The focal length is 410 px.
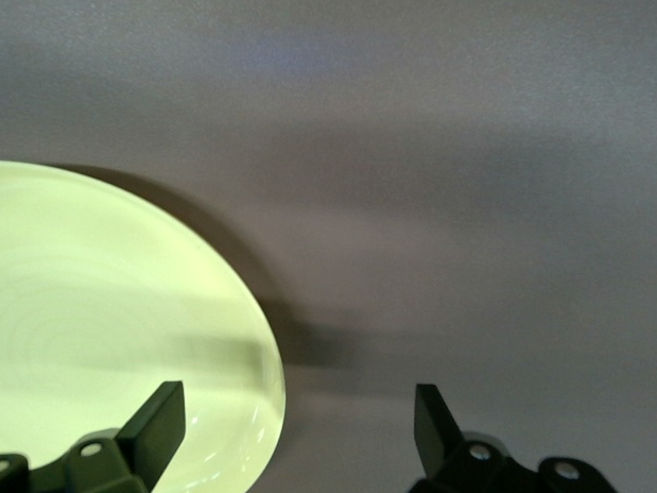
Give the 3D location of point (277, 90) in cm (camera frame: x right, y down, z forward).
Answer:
(-1.8, -5.6, 14.8)

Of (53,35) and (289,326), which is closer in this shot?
(53,35)

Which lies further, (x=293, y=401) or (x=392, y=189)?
(x=293, y=401)

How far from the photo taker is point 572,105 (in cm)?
15.3

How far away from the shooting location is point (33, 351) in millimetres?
175

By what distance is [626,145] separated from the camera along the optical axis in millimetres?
159

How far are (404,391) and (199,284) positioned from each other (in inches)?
4.21

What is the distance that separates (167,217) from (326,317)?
0.254ft

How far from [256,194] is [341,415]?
0.369ft

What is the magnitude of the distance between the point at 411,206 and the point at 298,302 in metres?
0.062

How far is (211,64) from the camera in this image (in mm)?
144

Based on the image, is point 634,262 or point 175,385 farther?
point 634,262

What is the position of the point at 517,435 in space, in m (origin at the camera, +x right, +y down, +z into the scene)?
(0.095, 0.095, 0.204)

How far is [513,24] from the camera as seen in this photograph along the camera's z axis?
0.470ft

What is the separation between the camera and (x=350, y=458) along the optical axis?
204 mm

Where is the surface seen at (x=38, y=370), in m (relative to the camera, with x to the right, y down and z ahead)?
(-0.126, 0.054, 0.178)

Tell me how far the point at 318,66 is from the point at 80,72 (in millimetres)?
84

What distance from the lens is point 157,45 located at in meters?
0.142

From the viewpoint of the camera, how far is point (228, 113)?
0.150 meters

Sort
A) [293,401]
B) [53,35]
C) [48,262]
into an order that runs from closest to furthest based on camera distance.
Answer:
[53,35] < [48,262] < [293,401]

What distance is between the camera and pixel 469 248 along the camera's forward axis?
6.73 inches

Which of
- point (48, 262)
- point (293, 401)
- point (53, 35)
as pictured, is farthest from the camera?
point (293, 401)

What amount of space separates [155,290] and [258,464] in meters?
0.091
